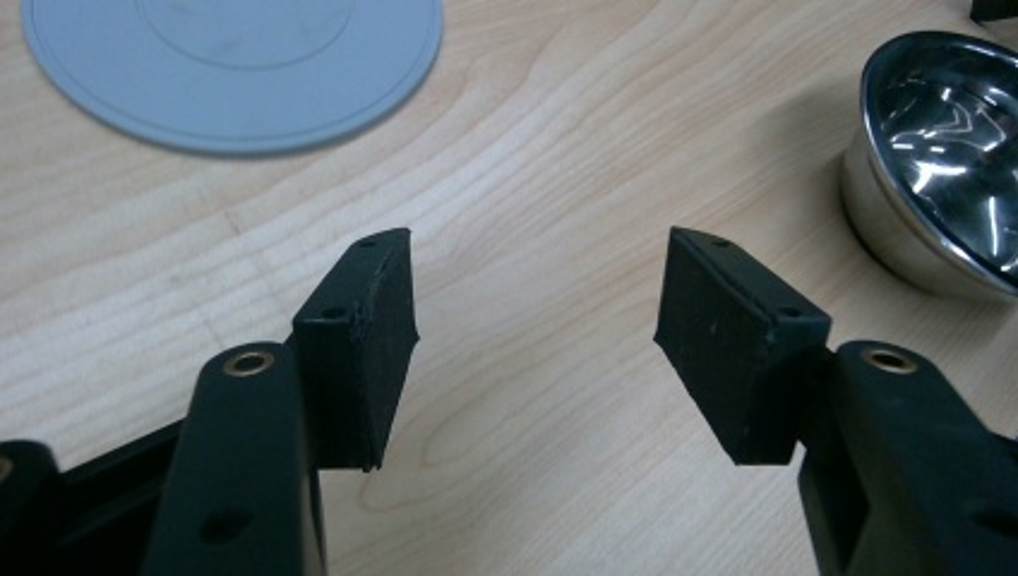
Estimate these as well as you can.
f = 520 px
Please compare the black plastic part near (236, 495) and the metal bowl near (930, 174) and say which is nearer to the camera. The black plastic part is closer.
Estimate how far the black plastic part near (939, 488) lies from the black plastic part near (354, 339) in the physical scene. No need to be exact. Straight line: 82 millimetres.
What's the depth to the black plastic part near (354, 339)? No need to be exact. It's roughly 88 millimetres from the lens.
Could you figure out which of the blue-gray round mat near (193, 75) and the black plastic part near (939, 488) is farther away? The blue-gray round mat is further away.
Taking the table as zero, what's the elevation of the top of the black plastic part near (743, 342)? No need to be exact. Its top is 101 millimetres up.
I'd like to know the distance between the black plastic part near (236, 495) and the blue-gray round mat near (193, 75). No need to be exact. Roughly 196 millimetres.
